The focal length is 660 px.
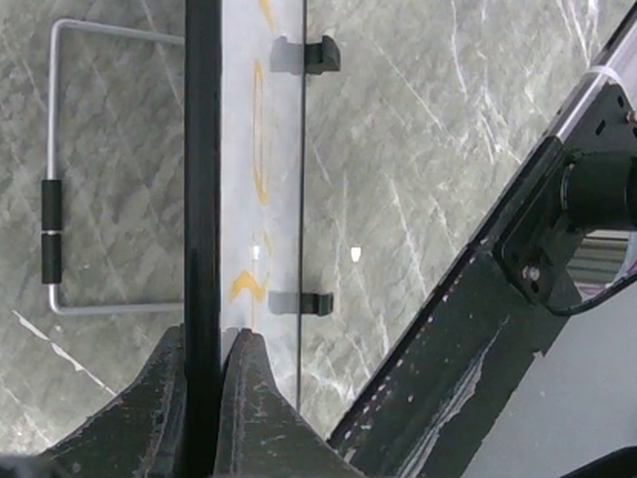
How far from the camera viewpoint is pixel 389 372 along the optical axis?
18.84 inches

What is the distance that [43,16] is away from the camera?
0.330 meters

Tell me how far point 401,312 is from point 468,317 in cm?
6.6

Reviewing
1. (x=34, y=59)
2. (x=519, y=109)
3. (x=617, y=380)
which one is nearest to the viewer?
(x=34, y=59)

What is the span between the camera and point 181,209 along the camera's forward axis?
380 millimetres

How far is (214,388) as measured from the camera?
0.104m

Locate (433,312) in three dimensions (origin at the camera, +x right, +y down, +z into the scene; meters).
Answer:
(0.083, 0.055, 0.499)

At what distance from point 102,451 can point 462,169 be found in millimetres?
461

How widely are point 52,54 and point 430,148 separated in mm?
270

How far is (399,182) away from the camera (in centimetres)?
47.6

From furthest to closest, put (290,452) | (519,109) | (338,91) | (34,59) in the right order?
1. (519,109)
2. (338,91)
3. (34,59)
4. (290,452)

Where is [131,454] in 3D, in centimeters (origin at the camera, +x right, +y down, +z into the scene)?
(-2.2, 2.5, 7.5)

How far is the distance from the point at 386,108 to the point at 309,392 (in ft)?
0.654

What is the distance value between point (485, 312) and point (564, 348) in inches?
4.26

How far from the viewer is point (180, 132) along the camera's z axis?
377 mm

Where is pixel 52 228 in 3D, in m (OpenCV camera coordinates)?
(-0.140, -0.006, 0.335)

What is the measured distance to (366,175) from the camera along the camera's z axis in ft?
1.501

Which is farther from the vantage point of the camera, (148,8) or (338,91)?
(338,91)

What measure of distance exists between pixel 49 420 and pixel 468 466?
33.0cm

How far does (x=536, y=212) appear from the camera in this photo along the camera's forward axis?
1.790ft

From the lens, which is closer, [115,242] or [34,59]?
[34,59]

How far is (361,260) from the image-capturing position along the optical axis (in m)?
0.459

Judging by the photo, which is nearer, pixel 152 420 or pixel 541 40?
pixel 152 420
